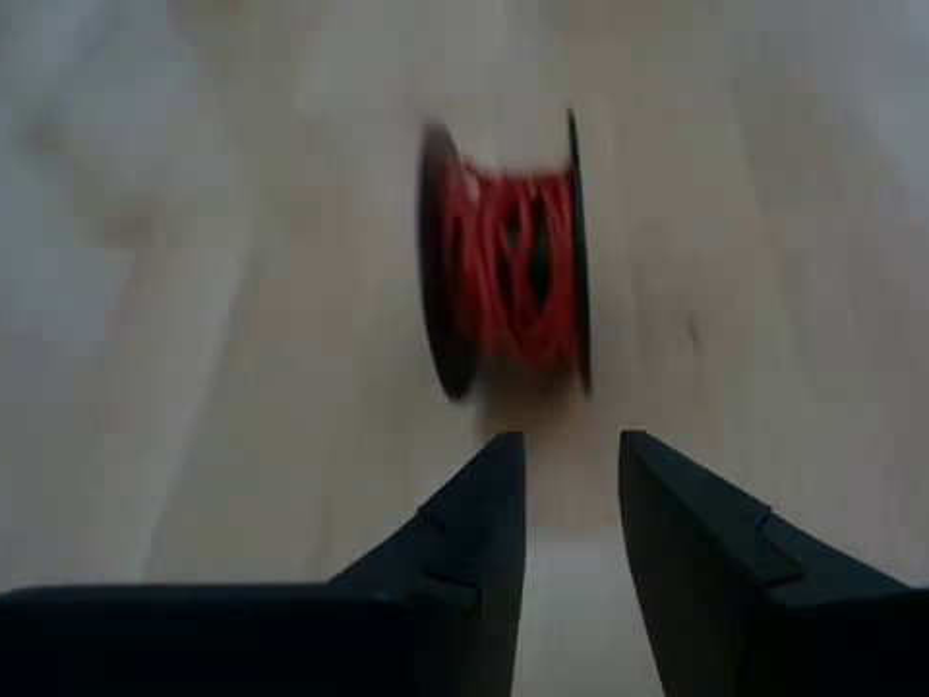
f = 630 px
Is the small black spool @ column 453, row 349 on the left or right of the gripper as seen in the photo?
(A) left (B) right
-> A
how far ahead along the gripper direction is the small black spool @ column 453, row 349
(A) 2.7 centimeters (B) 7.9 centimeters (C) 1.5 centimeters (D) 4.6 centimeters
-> D
